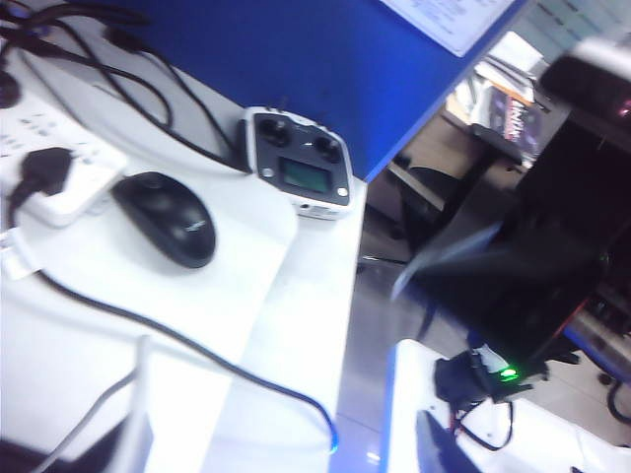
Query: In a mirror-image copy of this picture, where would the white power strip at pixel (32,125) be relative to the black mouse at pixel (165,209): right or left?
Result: right
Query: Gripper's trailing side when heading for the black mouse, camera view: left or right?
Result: right
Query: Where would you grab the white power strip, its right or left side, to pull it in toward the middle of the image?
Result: right
